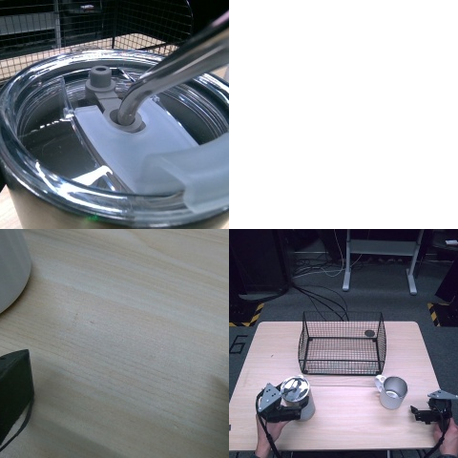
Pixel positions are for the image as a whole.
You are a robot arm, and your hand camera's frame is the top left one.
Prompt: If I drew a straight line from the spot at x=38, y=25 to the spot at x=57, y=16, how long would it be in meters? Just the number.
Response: 0.20

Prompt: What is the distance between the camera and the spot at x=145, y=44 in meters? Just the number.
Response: 0.67

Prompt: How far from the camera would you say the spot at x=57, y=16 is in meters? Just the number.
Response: 1.94

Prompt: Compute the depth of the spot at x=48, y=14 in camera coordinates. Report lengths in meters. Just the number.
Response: 1.89

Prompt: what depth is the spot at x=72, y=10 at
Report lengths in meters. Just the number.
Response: 2.02

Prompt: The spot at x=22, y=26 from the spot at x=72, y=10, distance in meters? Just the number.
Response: 0.52

